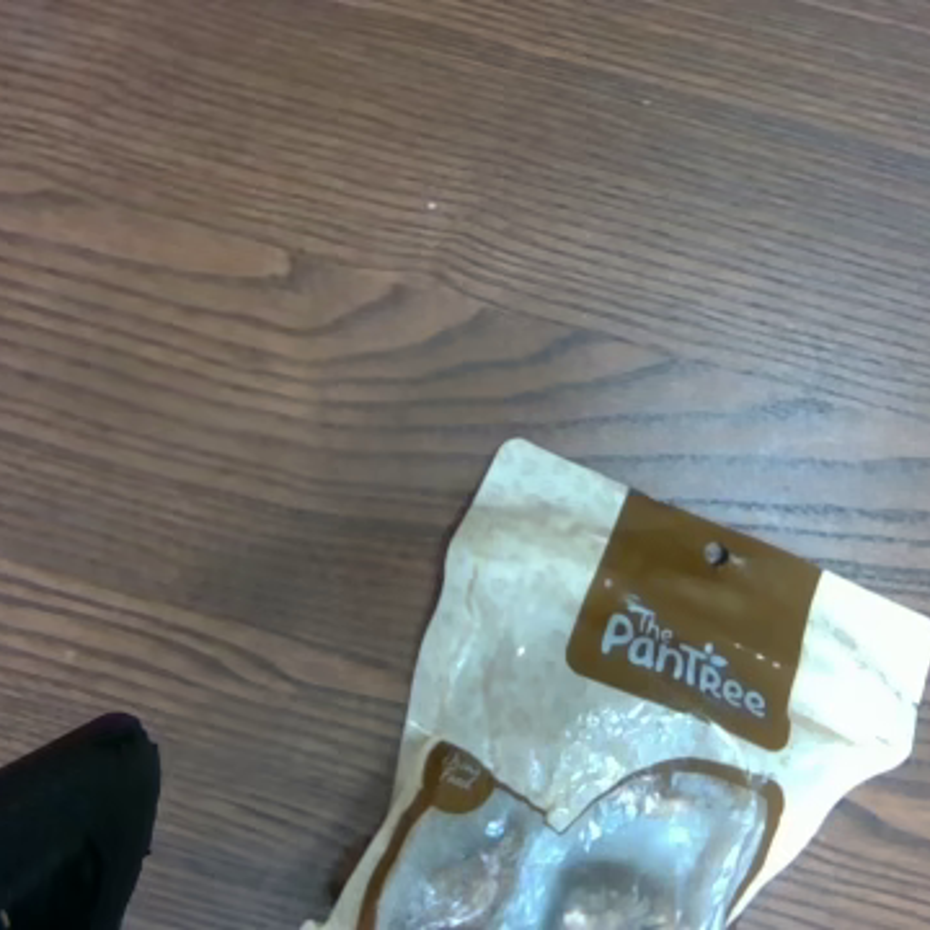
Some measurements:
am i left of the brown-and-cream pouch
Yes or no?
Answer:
Yes.
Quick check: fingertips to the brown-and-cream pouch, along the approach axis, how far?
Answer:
About 12.3 cm.
